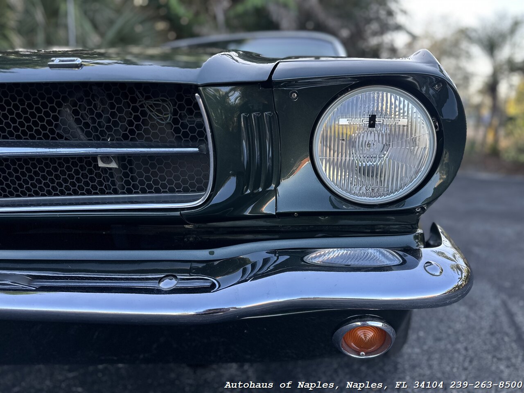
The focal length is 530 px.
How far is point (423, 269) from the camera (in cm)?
72.8
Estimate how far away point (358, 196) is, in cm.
78.8
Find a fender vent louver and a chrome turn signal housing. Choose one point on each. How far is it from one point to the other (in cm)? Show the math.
Fender vent louver: at (258, 150), depth ~ 76.4 cm
Chrome turn signal housing: at (364, 338), depth ~ 74.2 cm
Difference in the image plane ~ 30.5 cm
Depth difference = 76.4 - 74.2 = 2.2 cm
Total distance = sqrt(difference in the image plane**2 + depth difference**2) = sqrt(30.5**2 + 2.2**2) = 30.6 cm
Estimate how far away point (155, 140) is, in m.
0.804
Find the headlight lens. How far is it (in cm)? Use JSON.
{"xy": [374, 144], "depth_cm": 76.9}
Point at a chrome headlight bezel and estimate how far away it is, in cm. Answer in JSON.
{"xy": [411, 183], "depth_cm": 78.0}
